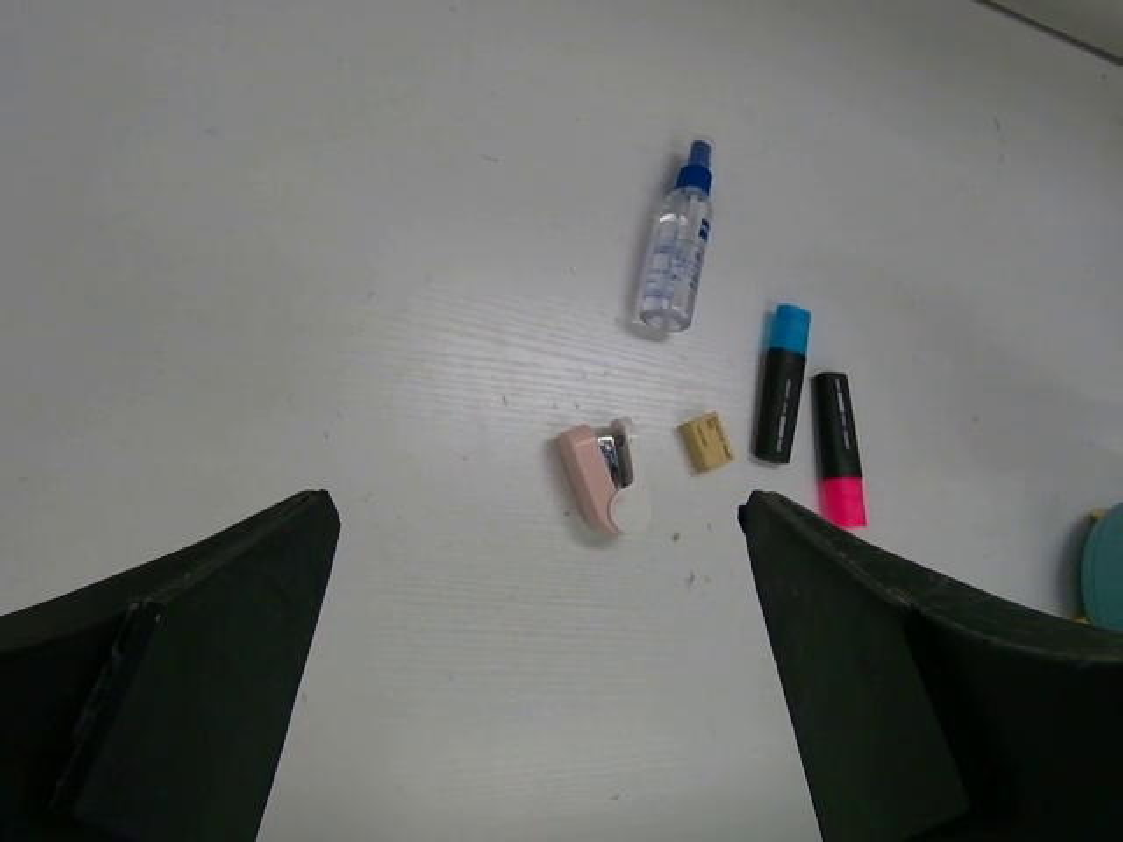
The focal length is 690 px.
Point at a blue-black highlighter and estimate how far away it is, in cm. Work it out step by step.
Pixel: (785, 358)
Endpoints: (770, 461), (792, 306)
Span in the image = sqrt((792 - 770)^2 + (461 - 306)^2) = 157 px
Actual span: about 10.4 cm
Distance = focal length * actual span / span in the image = 690 * 10.4 / 157 = 45.7 cm
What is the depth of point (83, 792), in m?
0.073
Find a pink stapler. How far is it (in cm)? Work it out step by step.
Pixel: (599, 456)
Endpoints: (572, 486), (643, 471)
Span in the image = sqrt((643 - 572)^2 + (486 - 471)^2) = 73 px
Actual span: about 4.0 cm
Distance = focal length * actual span / span in the image = 690 * 4.0 / 73 = 37.8 cm
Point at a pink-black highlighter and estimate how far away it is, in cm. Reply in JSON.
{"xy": [836, 434], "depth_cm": 45.1}
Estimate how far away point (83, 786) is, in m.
0.073
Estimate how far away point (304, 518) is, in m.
0.133
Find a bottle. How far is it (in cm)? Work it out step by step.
Pixel: (679, 237)
Endpoints: (653, 229), (708, 240)
Span in the image = sqrt((708 - 653)^2 + (240 - 229)^2) = 56 px
Actual span: about 3.5 cm
Distance = focal length * actual span / span in the image = 690 * 3.5 / 56 = 43.1 cm
